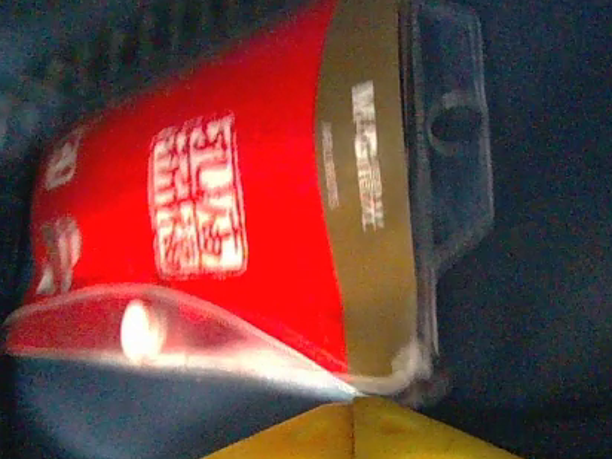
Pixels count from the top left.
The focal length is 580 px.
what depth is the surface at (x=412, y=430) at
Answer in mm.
around 80 millimeters
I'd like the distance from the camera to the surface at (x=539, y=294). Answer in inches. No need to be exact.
around 4 inches
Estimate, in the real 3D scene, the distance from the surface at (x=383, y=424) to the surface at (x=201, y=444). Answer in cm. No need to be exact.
around 6 centimeters
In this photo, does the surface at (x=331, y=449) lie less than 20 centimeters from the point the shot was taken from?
yep
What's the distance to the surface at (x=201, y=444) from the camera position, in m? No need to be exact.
around 0.13 meters
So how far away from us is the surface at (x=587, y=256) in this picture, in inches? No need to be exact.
around 4 inches
